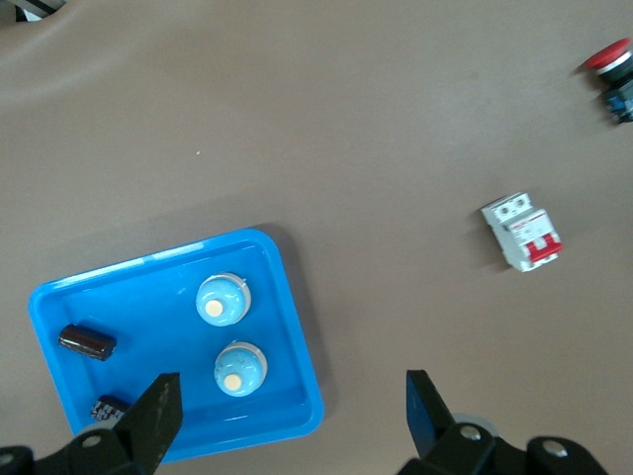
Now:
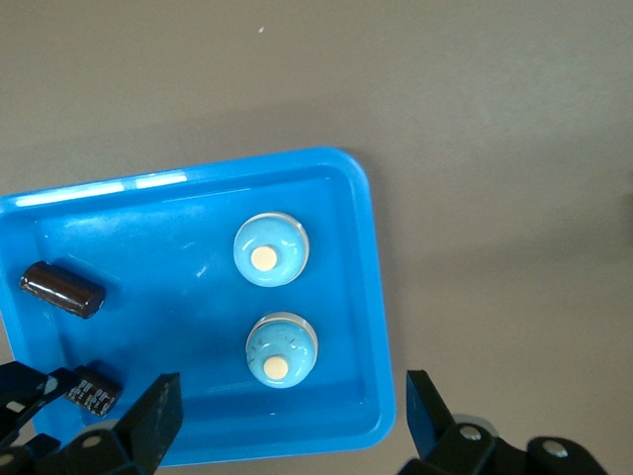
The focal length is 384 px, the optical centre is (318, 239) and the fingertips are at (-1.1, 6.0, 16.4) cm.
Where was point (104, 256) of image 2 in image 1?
[113, 315]
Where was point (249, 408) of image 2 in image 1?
[220, 414]
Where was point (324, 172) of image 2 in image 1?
[250, 244]
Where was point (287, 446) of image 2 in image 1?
[248, 439]
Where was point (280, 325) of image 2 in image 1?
[235, 352]
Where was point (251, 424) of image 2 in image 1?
[224, 425]
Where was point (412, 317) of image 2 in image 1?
[331, 336]
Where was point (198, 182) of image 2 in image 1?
[169, 259]
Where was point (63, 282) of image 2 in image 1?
[86, 337]
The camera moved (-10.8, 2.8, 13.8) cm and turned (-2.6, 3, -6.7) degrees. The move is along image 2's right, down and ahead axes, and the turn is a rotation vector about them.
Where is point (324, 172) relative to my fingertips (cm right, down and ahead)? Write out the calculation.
Match in image 1: (250, 244)
Lens distortion: small
Corrected for the turn = (250, 244) rotated by (2.6, -3, 6.7) degrees = (230, 217)
Parallax in x = 230 - 324 = -94 px
Pixels from centre = 230 - 318 = -88 px
Depth = (focal length * move right - pixels from centre * move ahead) / parallax = (384 * (-10.8) - (-88) * 13.8) / (-94) = (-4147.2 - (-1214.4)) / (-94) = -2932.8 / (-94) = 31.2 cm
Right of the camera = (x - centre x) * depth / focal length = (324 - 318) * 31.2 / 384 = 0.5 cm
Down from the camera = (y - centre y) * depth / focal length = (172 - 239) * 31.2 / 384 = -5.4 cm
Offset = (right, down, depth) - fingertips = (0.5, -5.4, 31.2) - (-1.1, 6.0, 16.4) = (1.6, -11.4, 14.8) cm
Would the fingertips close on that exact spot? no
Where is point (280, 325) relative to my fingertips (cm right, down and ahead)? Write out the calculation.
Match in image 1: (235, 352)
Lens distortion: small
Corrected for the turn = (235, 352) rotated by (2.6, -3, 6.7) degrees = (203, 323)
Parallax in x = 203 - 280 = -77 px
Pixels from centre = 203 - 318 = -115 px
Depth = (focal length * move right - pixels from centre * move ahead) / parallax = (384 * (-10.8) - (-115) * 13.8) / (-77) = (-4147.2 - (-1587)) / (-77) = -2560.2 / (-77) = 33.2 cm
Right of the camera = (x - centre x) * depth / focal length = (280 - 318) * 33.2 / 384 = -3.3 cm
Down from the camera = (y - centre y) * depth / focal length = (325 - 239) * 33.2 / 384 = 7.4 cm
Offset = (right, down, depth) - fingertips = (-3.3, 7.4, 33.2) - (-1.1, 6.0, 16.4) = (-2.2, 1.4, 16.8) cm
Would the fingertips close on that exact spot? no
